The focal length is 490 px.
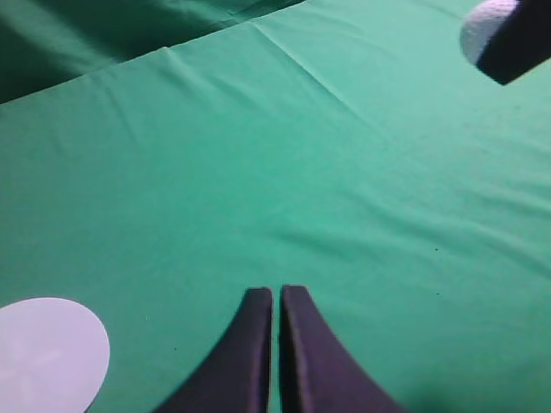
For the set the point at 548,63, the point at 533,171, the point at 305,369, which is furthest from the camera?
the point at 548,63

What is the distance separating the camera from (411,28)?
589mm

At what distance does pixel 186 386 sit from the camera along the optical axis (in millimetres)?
76

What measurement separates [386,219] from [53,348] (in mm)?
262

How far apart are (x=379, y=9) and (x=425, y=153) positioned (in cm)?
27.6

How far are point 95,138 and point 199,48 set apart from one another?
18.1 centimetres

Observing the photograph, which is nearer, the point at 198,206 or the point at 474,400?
the point at 474,400

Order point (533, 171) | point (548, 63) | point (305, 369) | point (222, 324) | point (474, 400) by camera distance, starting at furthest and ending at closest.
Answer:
point (548, 63) → point (533, 171) → point (222, 324) → point (474, 400) → point (305, 369)

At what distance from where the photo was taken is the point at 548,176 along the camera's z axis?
41.1 centimetres

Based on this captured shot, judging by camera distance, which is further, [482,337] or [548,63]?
[548,63]

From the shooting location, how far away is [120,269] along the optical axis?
1.252 feet

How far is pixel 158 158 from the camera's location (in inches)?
18.36

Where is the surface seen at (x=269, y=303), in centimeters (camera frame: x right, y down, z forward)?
(-0.1, 2.1, 10.8)

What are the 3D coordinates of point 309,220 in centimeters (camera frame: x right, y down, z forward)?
(2.8, 1.2, 39.9)

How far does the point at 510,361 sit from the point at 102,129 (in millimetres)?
417

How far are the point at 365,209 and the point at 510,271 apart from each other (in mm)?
114

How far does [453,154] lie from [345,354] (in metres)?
0.39

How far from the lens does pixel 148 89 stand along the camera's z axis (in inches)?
21.41

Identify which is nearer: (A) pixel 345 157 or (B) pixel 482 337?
(B) pixel 482 337

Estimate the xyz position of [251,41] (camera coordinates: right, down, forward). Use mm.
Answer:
(-29, -202, 593)

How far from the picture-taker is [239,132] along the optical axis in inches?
19.00

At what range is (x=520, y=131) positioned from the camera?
0.45 metres

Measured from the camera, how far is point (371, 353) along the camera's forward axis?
1.048ft
